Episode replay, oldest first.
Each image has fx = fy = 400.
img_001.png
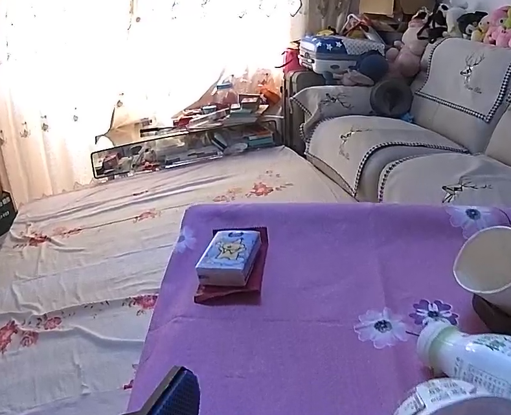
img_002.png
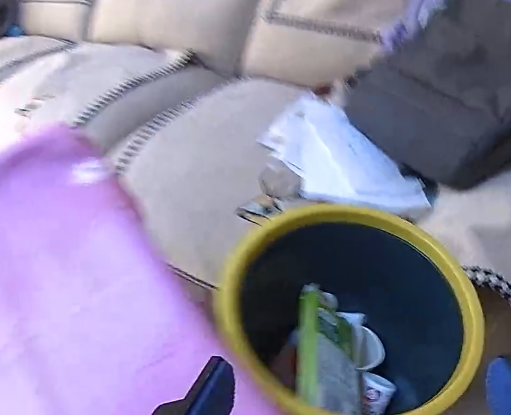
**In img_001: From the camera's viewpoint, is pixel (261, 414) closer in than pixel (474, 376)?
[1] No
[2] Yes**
[1]

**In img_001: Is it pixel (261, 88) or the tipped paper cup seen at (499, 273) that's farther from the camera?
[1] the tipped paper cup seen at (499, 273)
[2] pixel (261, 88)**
[2]

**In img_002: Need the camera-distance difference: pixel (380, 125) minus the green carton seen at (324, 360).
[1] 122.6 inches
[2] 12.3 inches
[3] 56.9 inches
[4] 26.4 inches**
[2]

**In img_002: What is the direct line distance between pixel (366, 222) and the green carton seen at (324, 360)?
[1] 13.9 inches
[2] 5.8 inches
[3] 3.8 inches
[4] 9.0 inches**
[2]

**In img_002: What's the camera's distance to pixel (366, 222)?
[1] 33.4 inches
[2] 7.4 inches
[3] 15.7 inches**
[3]

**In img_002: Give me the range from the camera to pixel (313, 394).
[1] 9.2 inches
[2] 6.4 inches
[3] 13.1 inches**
[3]

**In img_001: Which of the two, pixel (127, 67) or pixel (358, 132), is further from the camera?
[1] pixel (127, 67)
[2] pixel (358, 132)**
[1]

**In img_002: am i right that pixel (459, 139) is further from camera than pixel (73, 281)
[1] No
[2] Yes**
[2]

